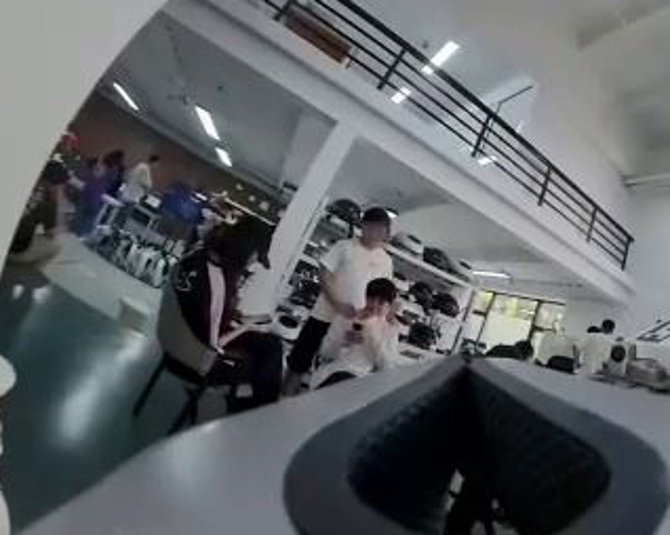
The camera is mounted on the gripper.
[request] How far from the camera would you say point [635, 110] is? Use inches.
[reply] 142.1 inches
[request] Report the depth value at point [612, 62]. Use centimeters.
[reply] 315.6 centimeters
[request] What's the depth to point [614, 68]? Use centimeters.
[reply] 322.7 centimeters
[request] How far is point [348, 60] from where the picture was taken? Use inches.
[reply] 125.2 inches
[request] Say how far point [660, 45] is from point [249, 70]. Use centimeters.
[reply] 579.1 centimeters
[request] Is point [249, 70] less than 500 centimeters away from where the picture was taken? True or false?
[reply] true
